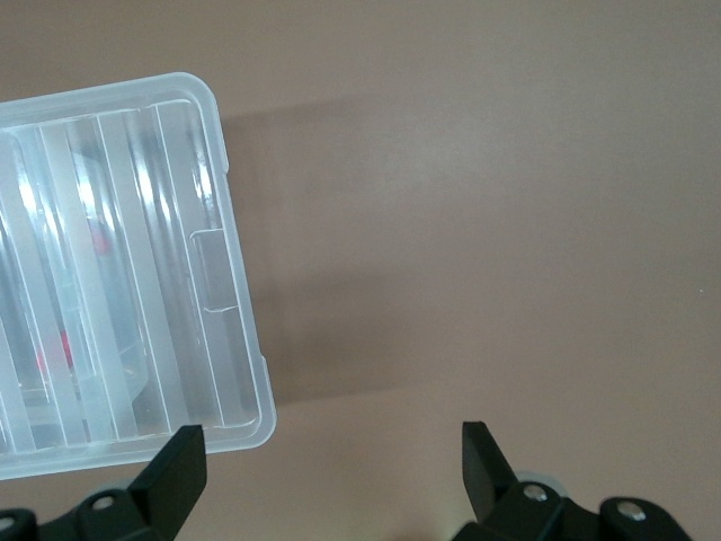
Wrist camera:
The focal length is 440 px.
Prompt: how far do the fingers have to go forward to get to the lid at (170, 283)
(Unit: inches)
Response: 13.7in

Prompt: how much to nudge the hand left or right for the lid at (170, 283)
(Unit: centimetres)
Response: left: 21.1cm

